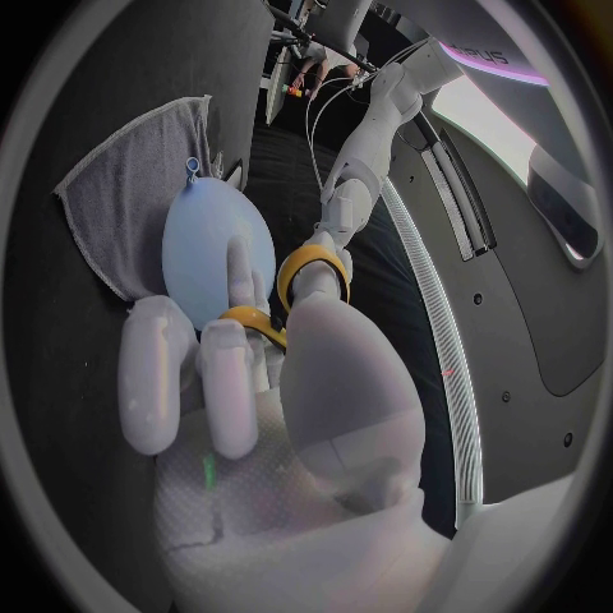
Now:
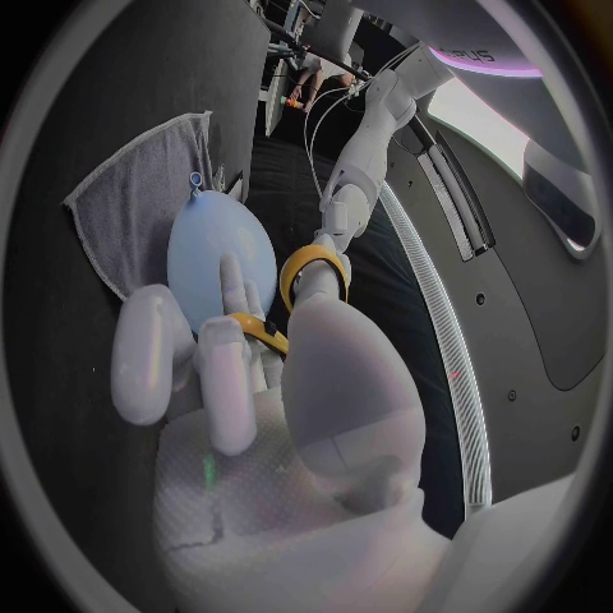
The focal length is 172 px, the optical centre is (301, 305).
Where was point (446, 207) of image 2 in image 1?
[448, 205]
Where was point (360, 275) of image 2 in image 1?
[359, 269]
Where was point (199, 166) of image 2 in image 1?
[197, 152]
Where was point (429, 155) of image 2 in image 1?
[433, 151]
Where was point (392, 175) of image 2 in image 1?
[394, 169]
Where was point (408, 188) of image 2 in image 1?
[409, 183]
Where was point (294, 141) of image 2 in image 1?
[295, 130]
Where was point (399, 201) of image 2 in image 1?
[399, 195]
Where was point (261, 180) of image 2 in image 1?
[260, 169]
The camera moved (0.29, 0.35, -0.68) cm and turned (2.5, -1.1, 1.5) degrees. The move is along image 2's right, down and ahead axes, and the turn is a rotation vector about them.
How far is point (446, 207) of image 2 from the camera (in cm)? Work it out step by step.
Match in image 1: (448, 205)
Lens distortion: too large to triangulate
Depth by eye ≈ 42.4 cm
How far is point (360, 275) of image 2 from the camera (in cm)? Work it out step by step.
Match in image 1: (359, 269)
Lens distortion: small
Without the rotation = (359, 269) rotated by (-2.5, 1.1, -1.5) degrees = (361, 275)
Shift in x = 361 − 360 = 1 px, too small to triangulate
Depth by eye ≈ 124.6 cm
